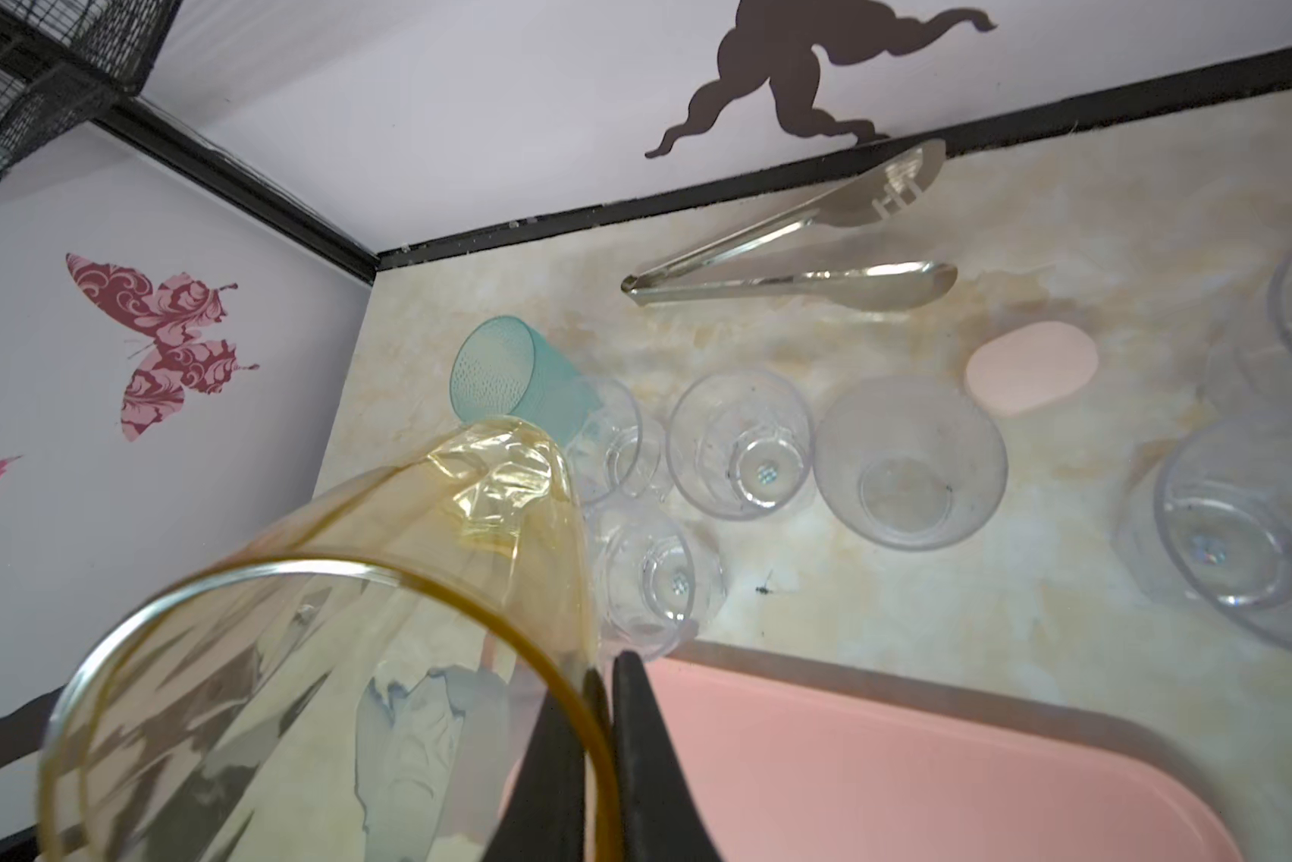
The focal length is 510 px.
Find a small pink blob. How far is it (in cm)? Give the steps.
Location: (1033, 368)
Opposite edges: (1017, 328), (1045, 404)
Size in pixels = sqrt((1045 - 1017)**2 + (404 - 328)**2) = 81 px
Real size ~ 4.2 cm
Depth = focal length * real size / size in pixels = 510 * 4.2 / 81 = 26.4 cm
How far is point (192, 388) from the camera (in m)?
0.57
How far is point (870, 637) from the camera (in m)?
0.30
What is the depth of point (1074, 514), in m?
0.27
